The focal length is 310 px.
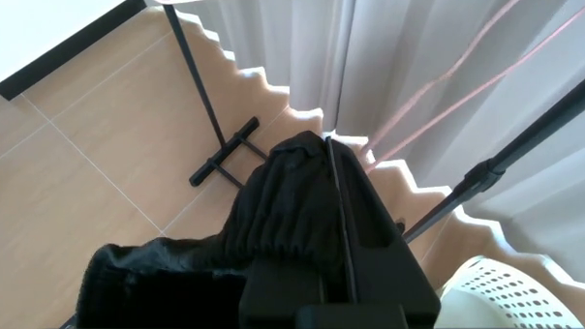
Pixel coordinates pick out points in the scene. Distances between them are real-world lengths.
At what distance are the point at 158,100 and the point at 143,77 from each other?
0.559 feet

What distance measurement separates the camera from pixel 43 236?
120.1 cm

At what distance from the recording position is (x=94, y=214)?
4.081ft

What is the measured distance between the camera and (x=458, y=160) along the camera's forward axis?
100.6 centimetres

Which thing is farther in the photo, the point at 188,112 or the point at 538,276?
the point at 188,112

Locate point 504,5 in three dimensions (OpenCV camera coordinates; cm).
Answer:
(42.6, -32.1, 61.8)

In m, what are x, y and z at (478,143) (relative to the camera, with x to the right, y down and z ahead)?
(0.545, -0.061, 0.903)

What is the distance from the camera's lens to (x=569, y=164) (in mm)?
754

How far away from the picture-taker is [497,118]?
0.80 m

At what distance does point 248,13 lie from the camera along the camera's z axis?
1174mm

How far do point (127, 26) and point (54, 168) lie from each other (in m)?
0.88

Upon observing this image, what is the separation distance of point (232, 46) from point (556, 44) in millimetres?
1179

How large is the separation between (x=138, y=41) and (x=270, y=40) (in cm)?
90.1

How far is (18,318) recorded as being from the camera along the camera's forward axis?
107.0 centimetres

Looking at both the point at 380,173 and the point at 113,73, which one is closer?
the point at 380,173

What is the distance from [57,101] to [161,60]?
518mm

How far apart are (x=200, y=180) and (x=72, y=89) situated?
84.9 cm

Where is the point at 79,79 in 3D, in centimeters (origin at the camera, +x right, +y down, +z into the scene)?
(-105.3, -42.0, 155.3)

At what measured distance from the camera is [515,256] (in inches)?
44.53

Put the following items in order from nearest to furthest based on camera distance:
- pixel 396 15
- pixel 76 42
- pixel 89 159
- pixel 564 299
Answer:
pixel 396 15
pixel 564 299
pixel 89 159
pixel 76 42

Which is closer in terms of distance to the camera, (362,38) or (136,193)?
(362,38)

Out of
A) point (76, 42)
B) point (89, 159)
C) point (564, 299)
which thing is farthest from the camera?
point (76, 42)

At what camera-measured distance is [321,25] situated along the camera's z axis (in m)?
0.98
